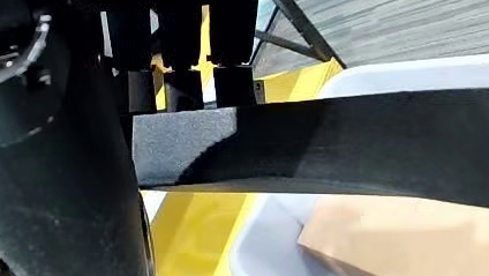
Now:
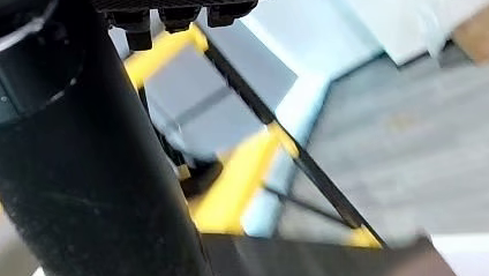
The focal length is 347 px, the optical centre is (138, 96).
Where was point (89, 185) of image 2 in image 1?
on the gripper
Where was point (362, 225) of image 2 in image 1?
[332, 58]
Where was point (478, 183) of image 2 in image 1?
[449, 8]
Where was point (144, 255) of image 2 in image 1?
on the gripper
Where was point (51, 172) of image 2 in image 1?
on the gripper
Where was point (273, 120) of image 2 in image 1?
out of view
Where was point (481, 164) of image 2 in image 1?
out of view
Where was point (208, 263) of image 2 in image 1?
on the gripper
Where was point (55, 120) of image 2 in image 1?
on the gripper
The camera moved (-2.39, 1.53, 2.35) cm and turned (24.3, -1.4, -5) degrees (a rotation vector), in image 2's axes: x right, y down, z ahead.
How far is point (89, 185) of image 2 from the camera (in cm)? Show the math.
In image 1: it moves with the camera, so can't triangulate
Depth by eye ≈ 7.0 cm
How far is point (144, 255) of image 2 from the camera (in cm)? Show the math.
In image 1: it moves with the camera, so can't triangulate
Depth by eye ≈ 8.2 cm
